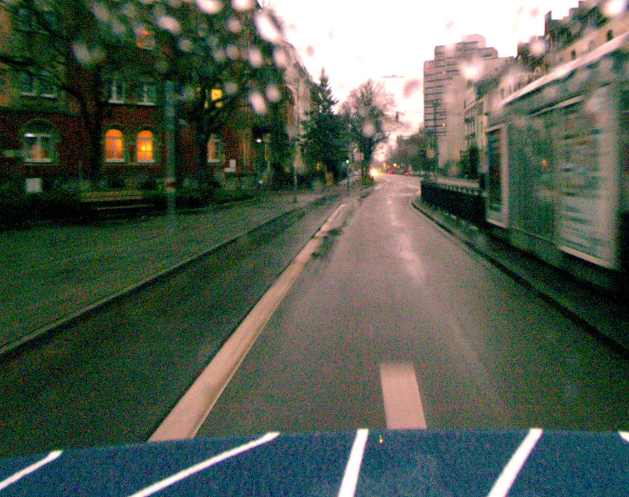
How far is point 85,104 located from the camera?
30292 millimetres

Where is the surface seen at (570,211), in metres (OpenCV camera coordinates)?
(3.05, -0.43, 5.81)

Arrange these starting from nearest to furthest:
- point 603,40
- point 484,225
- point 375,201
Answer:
point 484,225 → point 375,201 → point 603,40

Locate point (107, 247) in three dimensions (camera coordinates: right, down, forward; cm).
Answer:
(-419, -7, 1113)

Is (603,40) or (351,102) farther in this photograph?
(351,102)

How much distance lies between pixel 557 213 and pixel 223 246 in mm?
7196

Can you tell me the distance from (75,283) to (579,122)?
7.13 meters

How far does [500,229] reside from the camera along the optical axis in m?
9.06

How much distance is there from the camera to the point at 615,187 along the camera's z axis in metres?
4.78

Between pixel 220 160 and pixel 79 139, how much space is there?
9.39 m

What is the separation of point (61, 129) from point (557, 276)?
33208 mm

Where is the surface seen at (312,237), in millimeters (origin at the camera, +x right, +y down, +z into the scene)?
(13, -326, 13378)

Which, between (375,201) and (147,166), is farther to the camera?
(147,166)

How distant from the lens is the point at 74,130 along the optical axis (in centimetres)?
3322

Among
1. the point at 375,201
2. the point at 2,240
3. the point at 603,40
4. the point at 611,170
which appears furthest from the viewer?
the point at 603,40

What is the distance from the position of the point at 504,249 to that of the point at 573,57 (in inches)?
2029

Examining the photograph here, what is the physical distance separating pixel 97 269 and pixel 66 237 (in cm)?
421

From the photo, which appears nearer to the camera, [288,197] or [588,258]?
[588,258]

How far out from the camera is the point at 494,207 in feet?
30.9

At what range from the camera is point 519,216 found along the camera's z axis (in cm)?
806

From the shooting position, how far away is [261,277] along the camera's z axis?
27.7 ft

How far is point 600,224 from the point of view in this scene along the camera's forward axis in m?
5.04

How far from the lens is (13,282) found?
7.97 metres
